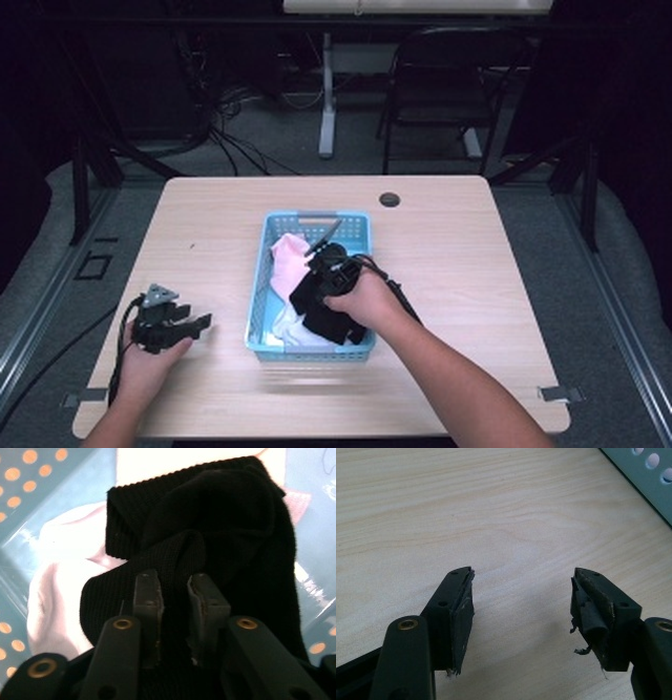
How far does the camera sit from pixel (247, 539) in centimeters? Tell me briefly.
Looks like 9.1 cm.
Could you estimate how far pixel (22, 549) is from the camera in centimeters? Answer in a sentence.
Pixel (22, 549) sits about 16.3 cm away.
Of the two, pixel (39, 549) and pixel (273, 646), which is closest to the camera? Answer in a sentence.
That would be pixel (273, 646).
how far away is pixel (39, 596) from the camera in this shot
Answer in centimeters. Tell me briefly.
13.9 cm or so.
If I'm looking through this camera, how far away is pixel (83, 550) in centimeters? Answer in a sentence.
I'd say 15.1 cm.
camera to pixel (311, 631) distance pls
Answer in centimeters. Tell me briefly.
Depth: 15.3 cm.
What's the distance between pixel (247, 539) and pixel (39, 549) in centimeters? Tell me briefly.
14.3 cm or so.
